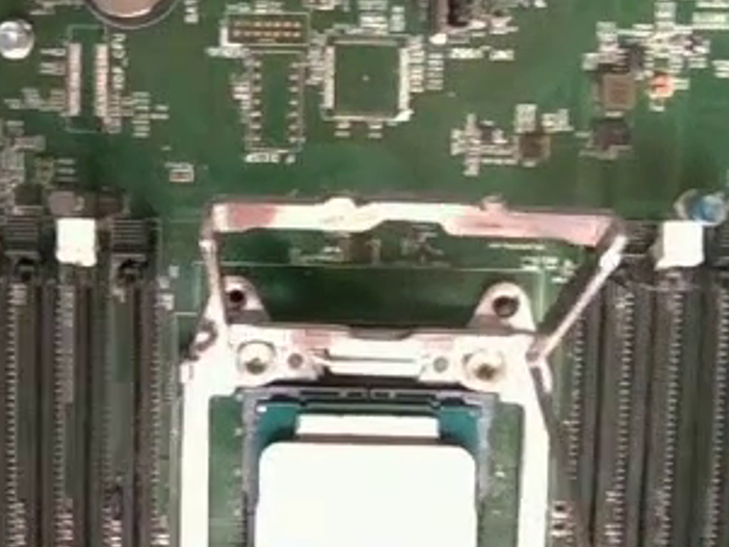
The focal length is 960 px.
<question>Tell me how far into the scene the socket near (231, 531) sits, measured from the camera. Report lengths in metres. Tell me briefly.</question>
<answer>Roughly 0.20 m from the viewpoint.</answer>
<question>what depth is the cpu near (381, 499) at
Report lengths in metres. Tell me briefly.</question>
<answer>0.20 m or so.</answer>
<question>Please report the distance between the lens and the spot at pixel (456, 102). Report lengths in metres. Tell me briefly.</question>
<answer>Its depth is about 0.20 m.</answer>
<question>How far from the camera would you say the spot at pixel (354, 209) is in metres? Tell me briefly.</question>
<answer>0.20 m, roughly.</answer>
<question>depth of the spot at pixel (442, 318)
Report lengths in metres. Tell me briefly.</question>
<answer>About 0.20 m.</answer>
